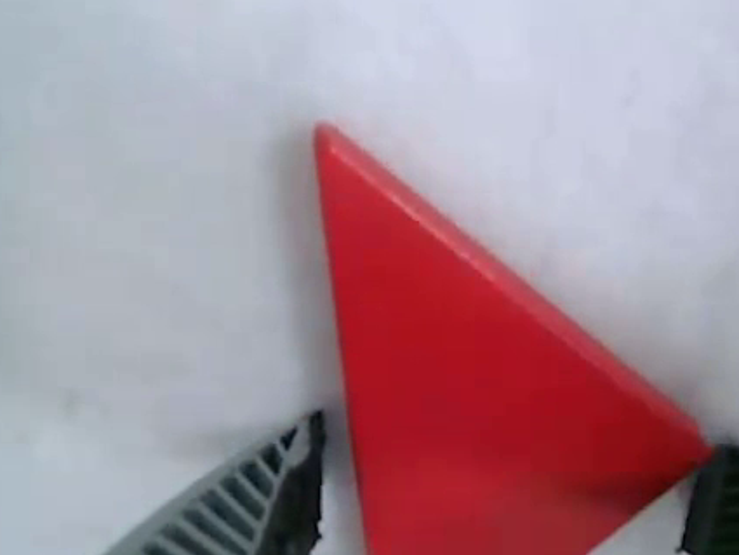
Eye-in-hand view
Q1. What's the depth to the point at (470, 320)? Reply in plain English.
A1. Roughly 103 mm from the viewpoint.

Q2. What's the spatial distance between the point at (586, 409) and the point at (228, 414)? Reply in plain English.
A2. Straight line: 51 mm.

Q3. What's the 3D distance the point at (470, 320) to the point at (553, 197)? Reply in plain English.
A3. Around 19 mm, point to point.

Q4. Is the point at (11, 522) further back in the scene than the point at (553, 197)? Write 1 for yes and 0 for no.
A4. 1

